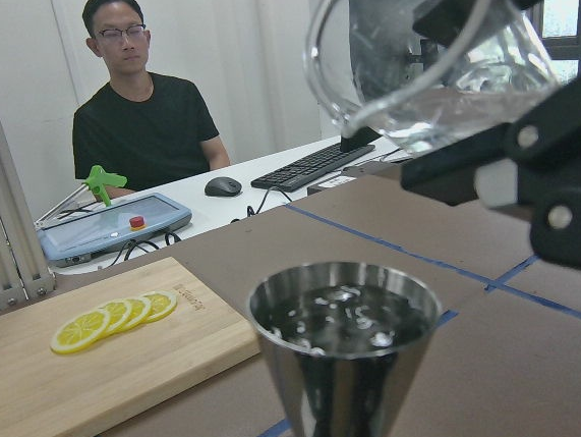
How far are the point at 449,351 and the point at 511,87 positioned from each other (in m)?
0.335

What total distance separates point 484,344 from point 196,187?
41.07 inches

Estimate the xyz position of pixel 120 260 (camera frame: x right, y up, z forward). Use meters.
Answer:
(-0.331, -0.081, 0.932)

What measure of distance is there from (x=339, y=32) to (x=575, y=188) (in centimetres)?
8.9

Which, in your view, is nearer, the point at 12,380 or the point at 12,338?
the point at 12,380

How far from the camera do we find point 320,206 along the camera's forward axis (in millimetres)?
789

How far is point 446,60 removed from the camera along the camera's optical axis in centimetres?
12.0

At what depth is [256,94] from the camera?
2.698 meters

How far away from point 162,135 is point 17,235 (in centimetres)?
112.4

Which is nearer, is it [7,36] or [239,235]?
[239,235]

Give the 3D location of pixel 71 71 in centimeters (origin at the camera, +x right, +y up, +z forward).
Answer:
(-106.3, 71.3, 231.2)

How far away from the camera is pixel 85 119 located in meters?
1.544

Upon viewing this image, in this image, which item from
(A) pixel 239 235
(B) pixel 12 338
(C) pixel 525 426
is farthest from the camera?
(A) pixel 239 235

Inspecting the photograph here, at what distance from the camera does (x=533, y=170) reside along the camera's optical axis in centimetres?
9.7

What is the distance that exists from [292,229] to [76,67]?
205.8 centimetres

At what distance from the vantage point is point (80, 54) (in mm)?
2317

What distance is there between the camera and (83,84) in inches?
92.70

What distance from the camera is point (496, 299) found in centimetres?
47.8

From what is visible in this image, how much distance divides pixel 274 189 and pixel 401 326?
1121mm

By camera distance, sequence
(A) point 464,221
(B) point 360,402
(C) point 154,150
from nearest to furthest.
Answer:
(B) point 360,402 < (A) point 464,221 < (C) point 154,150

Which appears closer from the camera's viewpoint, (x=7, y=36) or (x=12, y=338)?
(x=12, y=338)

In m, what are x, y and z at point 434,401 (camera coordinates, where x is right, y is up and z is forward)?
(0.111, -0.140, 0.362)

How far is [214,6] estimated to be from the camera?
267.9cm
